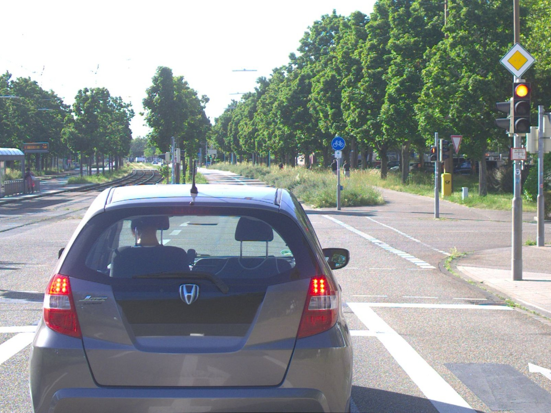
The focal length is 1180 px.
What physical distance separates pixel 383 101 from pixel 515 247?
52119 mm

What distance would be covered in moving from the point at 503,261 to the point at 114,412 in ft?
61.6

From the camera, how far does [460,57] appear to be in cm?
5703

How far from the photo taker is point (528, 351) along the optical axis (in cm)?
1135

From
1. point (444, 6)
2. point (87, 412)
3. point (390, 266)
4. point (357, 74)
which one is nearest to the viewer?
point (87, 412)

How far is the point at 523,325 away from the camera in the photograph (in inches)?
530

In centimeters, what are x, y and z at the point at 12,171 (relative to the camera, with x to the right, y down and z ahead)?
(-1591, -212, 7122)

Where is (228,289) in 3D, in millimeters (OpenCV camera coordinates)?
(-291, 508, 7245)

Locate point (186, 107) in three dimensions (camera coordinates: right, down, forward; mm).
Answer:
(-4250, -4700, 56277)

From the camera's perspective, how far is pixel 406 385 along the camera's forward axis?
9281mm

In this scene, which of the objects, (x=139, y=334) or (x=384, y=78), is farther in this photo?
(x=384, y=78)

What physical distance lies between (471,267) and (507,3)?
114 ft

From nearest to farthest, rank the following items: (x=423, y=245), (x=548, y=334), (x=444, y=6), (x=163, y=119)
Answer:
1. (x=548, y=334)
2. (x=423, y=245)
3. (x=163, y=119)
4. (x=444, y=6)

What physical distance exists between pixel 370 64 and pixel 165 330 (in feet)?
240

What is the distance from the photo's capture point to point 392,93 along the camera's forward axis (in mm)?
75257

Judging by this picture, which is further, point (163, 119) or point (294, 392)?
point (163, 119)

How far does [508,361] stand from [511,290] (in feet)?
24.4

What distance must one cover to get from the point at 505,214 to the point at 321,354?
41.8 m

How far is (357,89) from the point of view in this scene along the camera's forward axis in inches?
3084

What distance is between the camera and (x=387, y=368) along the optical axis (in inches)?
397

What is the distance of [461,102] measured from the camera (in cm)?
5543

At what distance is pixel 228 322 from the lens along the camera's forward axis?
5.82 m

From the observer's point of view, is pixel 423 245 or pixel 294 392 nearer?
pixel 294 392
